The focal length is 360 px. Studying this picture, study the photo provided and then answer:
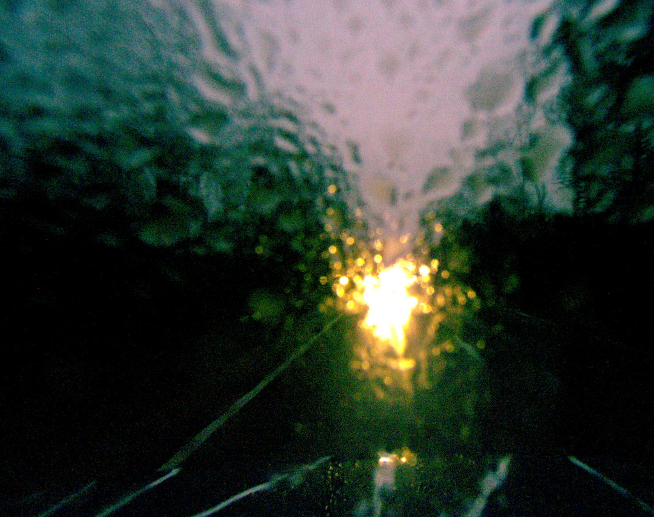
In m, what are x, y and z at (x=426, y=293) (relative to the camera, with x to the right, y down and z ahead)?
(7.13, 2.50, 24.78)

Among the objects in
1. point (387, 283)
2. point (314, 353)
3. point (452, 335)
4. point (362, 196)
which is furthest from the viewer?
point (362, 196)

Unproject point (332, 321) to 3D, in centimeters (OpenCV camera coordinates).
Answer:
(17, 223, 1277)

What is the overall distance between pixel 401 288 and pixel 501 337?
2314 cm

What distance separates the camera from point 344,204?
50.5 meters

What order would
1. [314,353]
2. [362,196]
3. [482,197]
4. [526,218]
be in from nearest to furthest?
[314,353] < [526,218] < [482,197] < [362,196]

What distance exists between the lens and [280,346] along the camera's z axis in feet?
29.1

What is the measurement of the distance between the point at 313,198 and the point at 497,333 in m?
34.4

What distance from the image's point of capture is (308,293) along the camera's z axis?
105ft

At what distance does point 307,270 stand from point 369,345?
30.7 meters

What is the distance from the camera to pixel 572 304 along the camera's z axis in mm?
19258

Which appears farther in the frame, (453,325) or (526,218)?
(526,218)

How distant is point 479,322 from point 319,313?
7008 mm

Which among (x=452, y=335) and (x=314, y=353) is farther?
(x=452, y=335)

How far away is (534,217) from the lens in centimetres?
3741

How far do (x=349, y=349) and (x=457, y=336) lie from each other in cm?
283

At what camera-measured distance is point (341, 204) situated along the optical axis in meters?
50.7

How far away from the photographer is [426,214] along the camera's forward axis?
249 feet

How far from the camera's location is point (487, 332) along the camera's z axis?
8.92 m

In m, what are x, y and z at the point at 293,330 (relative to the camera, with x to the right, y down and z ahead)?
(-1.02, 2.22, 11.30)

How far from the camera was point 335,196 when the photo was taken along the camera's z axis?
5166cm

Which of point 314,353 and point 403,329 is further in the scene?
point 403,329

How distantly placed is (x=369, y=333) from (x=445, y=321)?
120 inches
